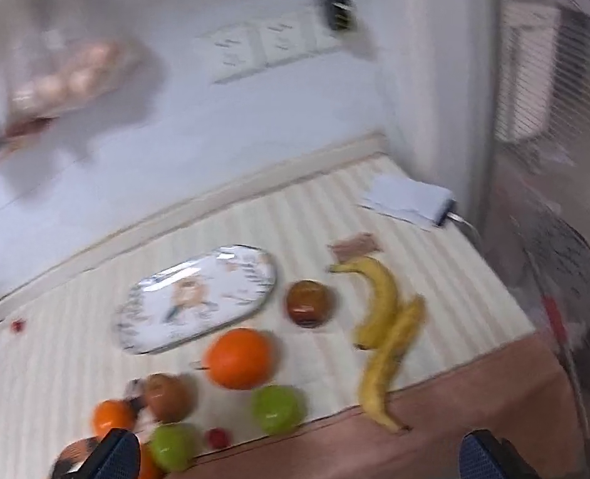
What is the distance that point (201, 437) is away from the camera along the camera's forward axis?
1.468 feet

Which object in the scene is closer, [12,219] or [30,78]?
[30,78]

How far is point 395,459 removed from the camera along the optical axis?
38.5 cm

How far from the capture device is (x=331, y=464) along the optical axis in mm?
390

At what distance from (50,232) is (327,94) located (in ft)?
2.034

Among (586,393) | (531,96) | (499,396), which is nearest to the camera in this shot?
(499,396)

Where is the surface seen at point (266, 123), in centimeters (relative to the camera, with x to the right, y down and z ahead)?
(-5.3, -22.3, 71.8)

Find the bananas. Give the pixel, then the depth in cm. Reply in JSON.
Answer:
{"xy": [380, 331], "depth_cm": 49.9}

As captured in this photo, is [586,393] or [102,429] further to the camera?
[586,393]

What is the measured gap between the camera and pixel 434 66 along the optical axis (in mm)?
562

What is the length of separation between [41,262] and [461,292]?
83.7 centimetres

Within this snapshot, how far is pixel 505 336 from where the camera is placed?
449 millimetres

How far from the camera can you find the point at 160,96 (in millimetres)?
618

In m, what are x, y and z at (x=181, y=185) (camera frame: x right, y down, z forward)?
(-0.224, -0.113, 0.750)

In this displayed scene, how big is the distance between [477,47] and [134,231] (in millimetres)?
731

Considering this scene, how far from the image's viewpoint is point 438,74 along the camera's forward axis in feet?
1.882

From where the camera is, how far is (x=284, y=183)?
0.790m

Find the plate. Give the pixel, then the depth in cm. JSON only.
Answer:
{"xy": [195, 300], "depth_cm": 61.2}

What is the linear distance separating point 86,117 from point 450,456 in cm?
77.4
